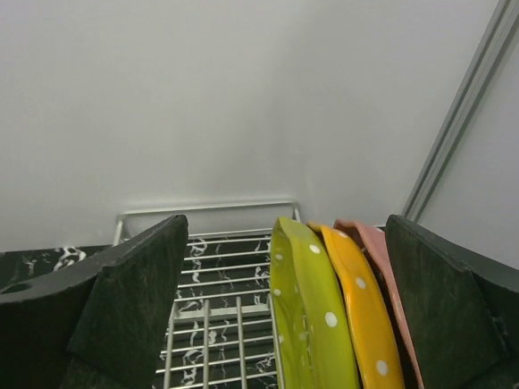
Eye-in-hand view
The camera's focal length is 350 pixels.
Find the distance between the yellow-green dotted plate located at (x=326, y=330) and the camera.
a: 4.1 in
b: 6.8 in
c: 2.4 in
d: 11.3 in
b

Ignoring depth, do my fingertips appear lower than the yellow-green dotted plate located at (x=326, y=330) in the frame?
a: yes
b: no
b

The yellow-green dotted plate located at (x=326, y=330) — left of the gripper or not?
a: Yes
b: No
b

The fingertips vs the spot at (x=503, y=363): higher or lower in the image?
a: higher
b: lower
a

